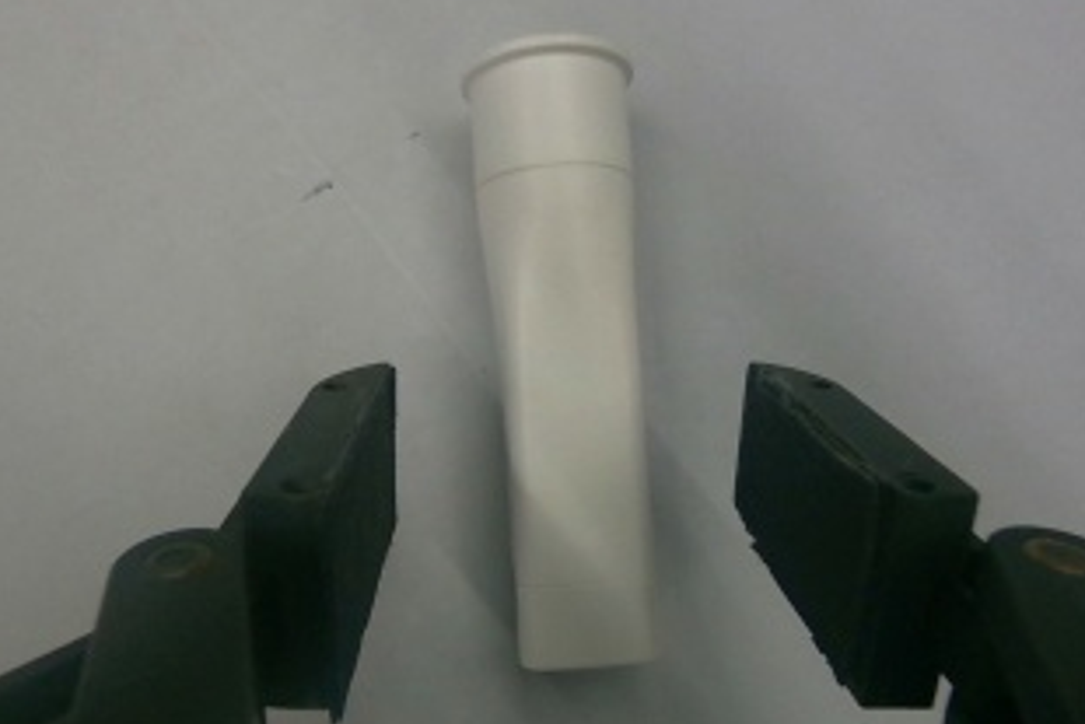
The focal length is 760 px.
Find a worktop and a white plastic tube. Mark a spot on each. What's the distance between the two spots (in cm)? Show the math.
Worktop: pixel (22, 183), depth ≈ 13.0 cm
White plastic tube: pixel (561, 341), depth ≈ 11.3 cm
Offset in the image plane ≈ 9.6 cm
Depth offset = 13.0 - 11.3 = 1.7 cm
Distance = √(offset in the image plane² + depth offset²) = √(9.6² + 1.7²) = 9.7 cm
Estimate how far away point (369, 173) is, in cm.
13.1
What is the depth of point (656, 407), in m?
0.131
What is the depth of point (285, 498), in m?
0.068
